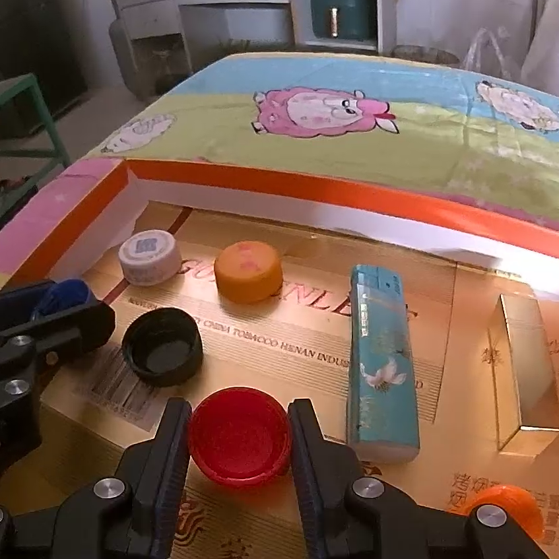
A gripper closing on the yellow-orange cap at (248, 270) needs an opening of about 2.9cm.
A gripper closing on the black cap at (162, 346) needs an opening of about 3.0cm.
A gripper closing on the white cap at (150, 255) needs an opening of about 2.8cm.
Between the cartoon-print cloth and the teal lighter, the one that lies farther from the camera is the cartoon-print cloth.
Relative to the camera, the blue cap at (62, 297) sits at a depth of 16.4cm.
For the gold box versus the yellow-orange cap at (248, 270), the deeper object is the yellow-orange cap.
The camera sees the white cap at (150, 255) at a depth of 18.6cm.
